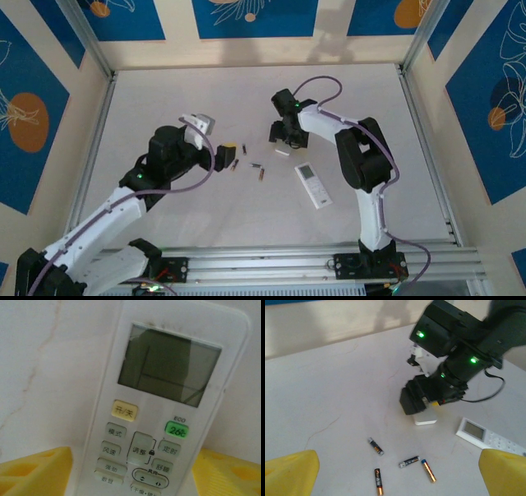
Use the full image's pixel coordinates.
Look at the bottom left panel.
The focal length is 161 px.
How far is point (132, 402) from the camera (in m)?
0.08
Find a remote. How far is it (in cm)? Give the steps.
Position in the image: (163, 402)
Opposite edges: (100, 388), (213, 417)
Size in the image = sqrt((213 - 100)^2 + (417 - 388)^2) = 117 px
True size: about 5.6 cm
Distance = focal length * true size / size in the image = 161 * 5.6 / 117 = 7.7 cm
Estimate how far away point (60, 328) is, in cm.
8.7
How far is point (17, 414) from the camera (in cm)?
10.3
